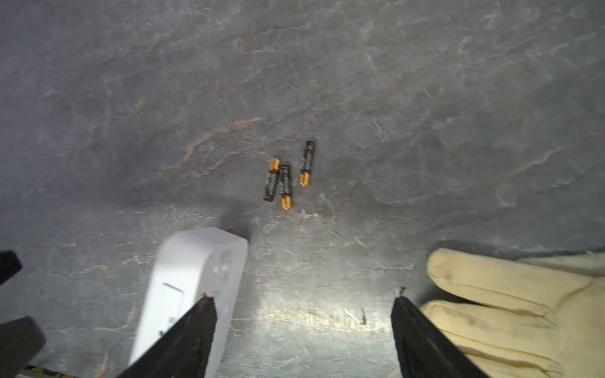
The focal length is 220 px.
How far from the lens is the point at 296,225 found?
0.767ft

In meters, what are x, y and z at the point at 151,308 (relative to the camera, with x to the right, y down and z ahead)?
(-0.122, 0.090, 0.179)

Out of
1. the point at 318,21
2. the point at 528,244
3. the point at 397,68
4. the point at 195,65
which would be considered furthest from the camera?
the point at 195,65

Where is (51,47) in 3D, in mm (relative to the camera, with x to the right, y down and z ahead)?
(-432, -226, 373)

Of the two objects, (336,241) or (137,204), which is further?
(137,204)

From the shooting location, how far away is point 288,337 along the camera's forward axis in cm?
22.5

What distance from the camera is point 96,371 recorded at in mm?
283

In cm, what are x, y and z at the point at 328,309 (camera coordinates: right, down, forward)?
(2.6, 10.9, 21.8)

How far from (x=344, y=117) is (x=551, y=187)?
0.182 m

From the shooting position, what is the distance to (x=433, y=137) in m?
0.209

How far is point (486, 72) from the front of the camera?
0.664 feet

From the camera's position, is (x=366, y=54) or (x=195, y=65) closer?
(x=366, y=54)

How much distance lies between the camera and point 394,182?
213 millimetres

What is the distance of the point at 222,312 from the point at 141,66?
0.330 m

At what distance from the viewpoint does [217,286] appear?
7.88 inches

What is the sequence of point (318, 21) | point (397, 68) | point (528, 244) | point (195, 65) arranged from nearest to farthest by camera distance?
point (528, 244), point (397, 68), point (318, 21), point (195, 65)

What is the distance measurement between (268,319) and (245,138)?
187 millimetres

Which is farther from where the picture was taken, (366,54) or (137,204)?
(137,204)

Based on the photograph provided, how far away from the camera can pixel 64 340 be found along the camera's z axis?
302mm

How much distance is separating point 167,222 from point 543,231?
37.7 cm

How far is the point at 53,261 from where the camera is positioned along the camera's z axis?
322 millimetres

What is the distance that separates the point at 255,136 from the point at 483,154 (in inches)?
8.86

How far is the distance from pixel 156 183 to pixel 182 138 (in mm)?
65
